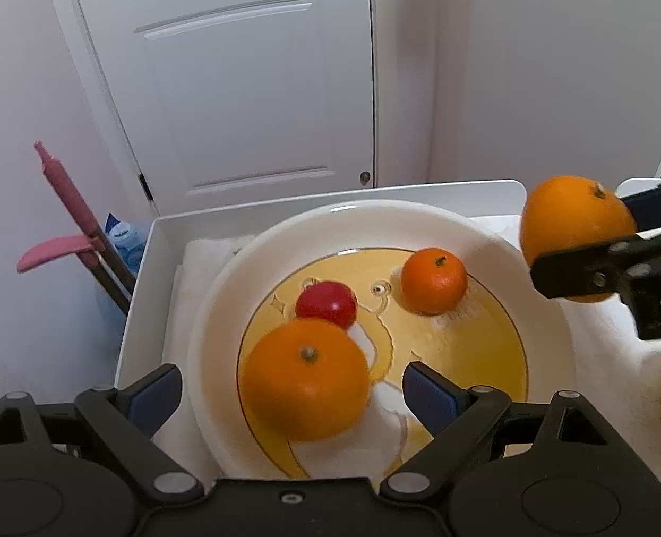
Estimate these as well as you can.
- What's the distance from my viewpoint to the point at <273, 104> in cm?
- The point at <273, 104> lies at roughly 105.5 centimeters from the camera.
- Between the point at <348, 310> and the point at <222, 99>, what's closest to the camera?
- Between the point at <348, 310> and the point at <222, 99>, the one more in the foreground is the point at <348, 310>.
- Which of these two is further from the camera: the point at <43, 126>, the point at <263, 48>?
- Of the two, the point at <43, 126> and the point at <263, 48>, the farther is the point at <263, 48>.
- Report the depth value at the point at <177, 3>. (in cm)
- The image puts the point at <177, 3> at a depth of 78.3 centimeters.
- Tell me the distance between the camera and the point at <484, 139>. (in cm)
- The point at <484, 139> has a depth from the camera of 85.7 centimeters.
